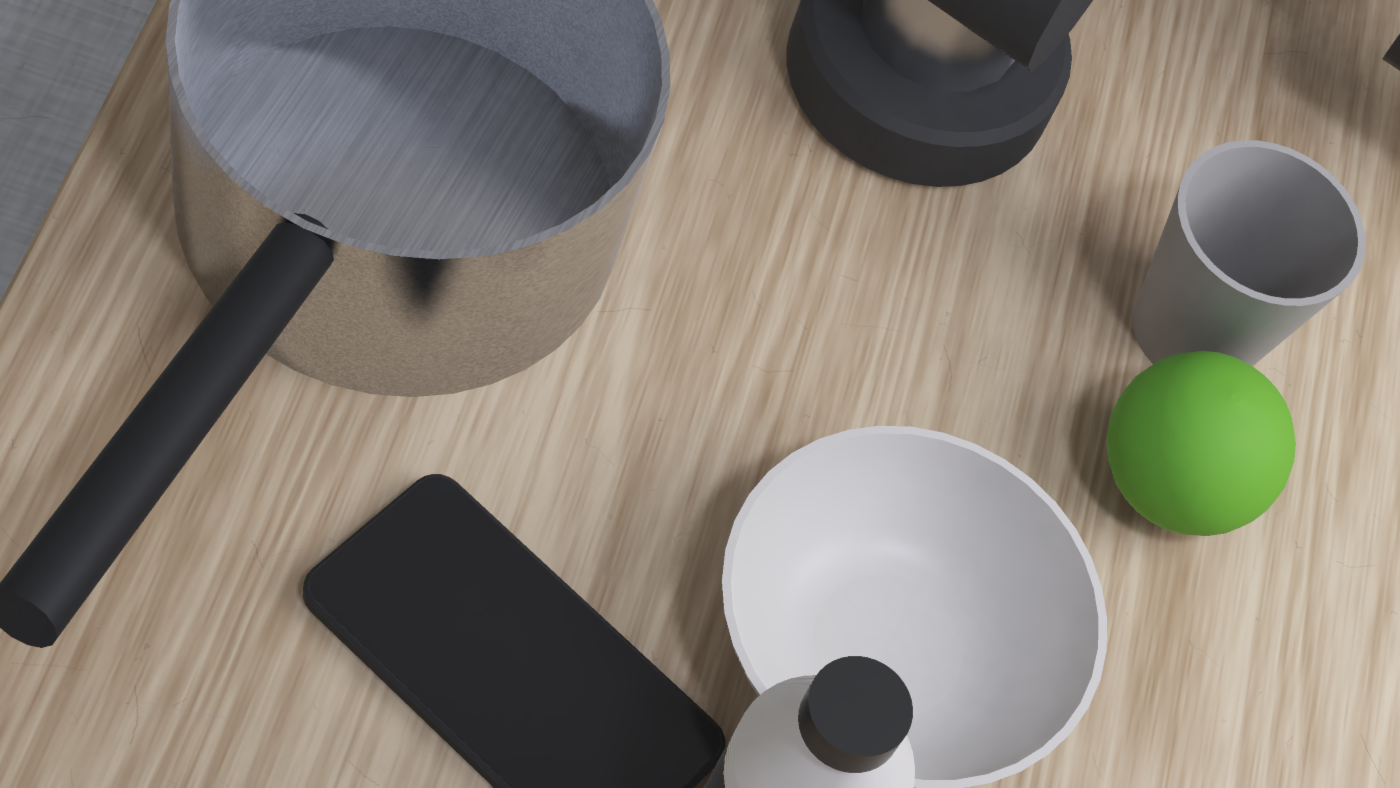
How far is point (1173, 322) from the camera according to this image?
2.903 feet

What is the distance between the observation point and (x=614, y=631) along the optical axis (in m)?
0.81

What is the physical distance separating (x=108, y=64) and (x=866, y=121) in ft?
2.88

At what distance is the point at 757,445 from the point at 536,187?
131mm

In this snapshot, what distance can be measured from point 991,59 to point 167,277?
31.7 cm

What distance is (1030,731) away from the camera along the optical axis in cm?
80.0

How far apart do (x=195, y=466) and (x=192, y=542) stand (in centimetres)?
2.9

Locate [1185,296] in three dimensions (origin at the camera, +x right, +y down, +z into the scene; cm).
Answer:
(17.7, -3.6, 86.8)

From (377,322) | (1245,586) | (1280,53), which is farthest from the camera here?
(1280,53)

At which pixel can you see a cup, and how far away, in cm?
(1255, 242), 91.1 cm

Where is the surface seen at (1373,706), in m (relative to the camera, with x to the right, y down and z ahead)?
(0.243, 0.113, 0.859)

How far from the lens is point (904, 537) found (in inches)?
33.32

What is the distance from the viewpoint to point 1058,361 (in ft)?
2.98

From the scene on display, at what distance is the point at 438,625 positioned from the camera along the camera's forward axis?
796 mm

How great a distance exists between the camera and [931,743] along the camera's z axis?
81.1 cm

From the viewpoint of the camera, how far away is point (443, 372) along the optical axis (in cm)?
83.4

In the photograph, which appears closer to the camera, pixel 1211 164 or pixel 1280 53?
pixel 1211 164

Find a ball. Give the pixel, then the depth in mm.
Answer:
[1201,443], 827 mm
